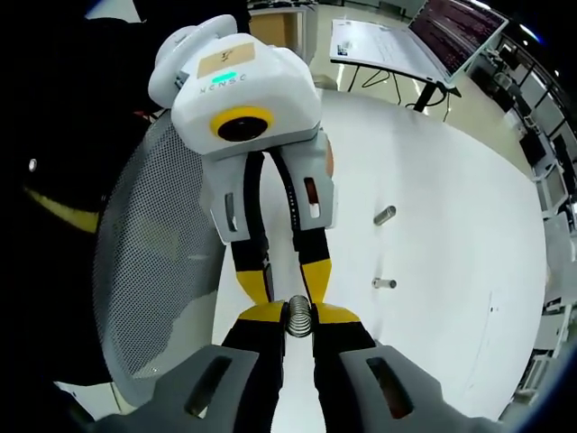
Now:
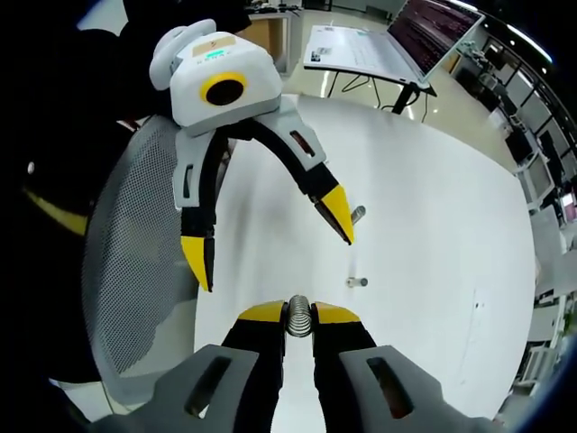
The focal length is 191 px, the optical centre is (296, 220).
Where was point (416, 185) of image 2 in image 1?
[441, 186]
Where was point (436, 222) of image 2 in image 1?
[459, 224]
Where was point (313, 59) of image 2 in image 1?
[339, 52]
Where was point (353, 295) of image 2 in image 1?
[378, 296]
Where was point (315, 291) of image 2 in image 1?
[341, 292]
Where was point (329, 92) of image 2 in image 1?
[349, 87]
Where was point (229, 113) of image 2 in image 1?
moved
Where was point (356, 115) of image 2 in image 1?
[381, 111]
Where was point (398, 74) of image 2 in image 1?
[425, 72]
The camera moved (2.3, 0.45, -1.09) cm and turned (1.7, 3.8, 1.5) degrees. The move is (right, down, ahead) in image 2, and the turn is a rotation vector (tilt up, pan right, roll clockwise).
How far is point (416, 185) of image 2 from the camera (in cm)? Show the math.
Same point in image 1: (441, 186)
Lens distortion: too large to triangulate
Depth ≈ 34.1 cm
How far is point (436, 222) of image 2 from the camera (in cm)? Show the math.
Same point in image 1: (459, 224)
Lens distortion: too large to triangulate
Depth ≈ 31.6 cm
